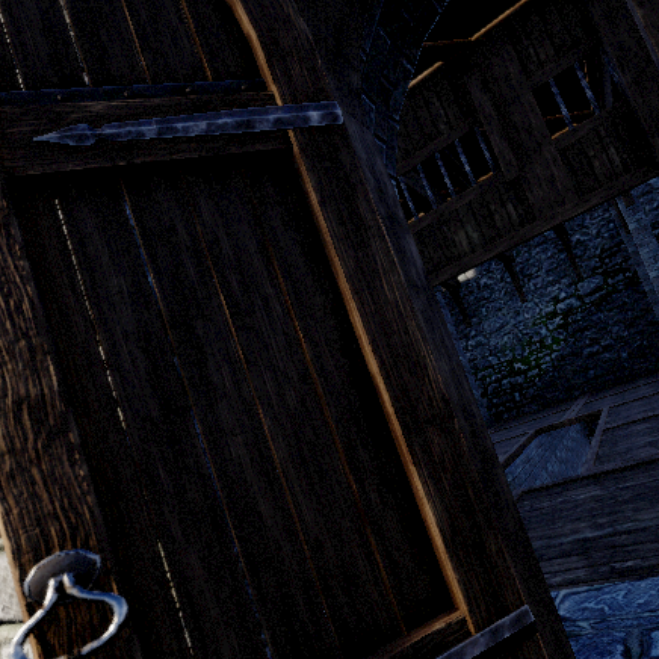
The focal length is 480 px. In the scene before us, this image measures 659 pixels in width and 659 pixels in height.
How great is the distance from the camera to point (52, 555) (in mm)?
726

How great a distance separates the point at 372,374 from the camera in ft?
3.24

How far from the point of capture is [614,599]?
221 cm

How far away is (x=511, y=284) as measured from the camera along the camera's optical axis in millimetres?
18083

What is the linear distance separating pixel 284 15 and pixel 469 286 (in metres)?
18.7

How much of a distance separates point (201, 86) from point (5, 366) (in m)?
0.69

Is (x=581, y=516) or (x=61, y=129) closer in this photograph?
(x=61, y=129)

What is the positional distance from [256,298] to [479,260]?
649 cm

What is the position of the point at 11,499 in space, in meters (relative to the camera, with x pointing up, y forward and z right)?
(-0.26, 0.75, -0.48)

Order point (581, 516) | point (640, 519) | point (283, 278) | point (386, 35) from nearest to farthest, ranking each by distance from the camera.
1. point (283, 278)
2. point (386, 35)
3. point (640, 519)
4. point (581, 516)

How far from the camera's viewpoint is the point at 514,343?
17.9 meters

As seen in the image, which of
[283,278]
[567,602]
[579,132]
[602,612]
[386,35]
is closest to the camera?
[283,278]

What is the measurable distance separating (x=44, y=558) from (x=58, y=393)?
0.83 feet

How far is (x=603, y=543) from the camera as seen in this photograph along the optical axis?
303 cm

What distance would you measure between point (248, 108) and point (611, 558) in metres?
3.18

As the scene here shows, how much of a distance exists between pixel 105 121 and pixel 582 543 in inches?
143

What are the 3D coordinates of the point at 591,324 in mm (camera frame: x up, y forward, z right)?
(115, 16467, 9283)

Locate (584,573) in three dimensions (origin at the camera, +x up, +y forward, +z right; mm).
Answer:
(-1493, 2694, 1558)

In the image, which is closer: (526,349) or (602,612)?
(602,612)

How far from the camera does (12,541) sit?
2.39 feet

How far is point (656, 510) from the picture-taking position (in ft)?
10.7

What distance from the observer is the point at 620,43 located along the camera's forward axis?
19.3 feet
